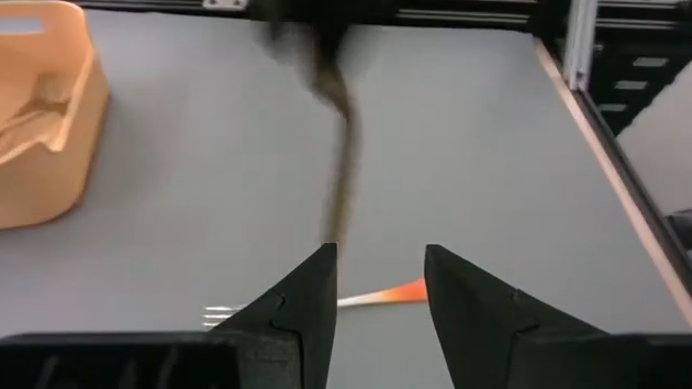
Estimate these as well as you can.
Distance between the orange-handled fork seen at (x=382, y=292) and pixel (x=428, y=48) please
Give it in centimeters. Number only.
31.8
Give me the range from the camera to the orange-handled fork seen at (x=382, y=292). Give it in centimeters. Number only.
25.8
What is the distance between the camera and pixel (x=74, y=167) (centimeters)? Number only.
27.7
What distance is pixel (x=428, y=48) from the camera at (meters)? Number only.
0.438
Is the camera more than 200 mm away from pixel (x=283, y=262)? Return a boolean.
True
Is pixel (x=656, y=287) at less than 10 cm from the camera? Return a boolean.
False
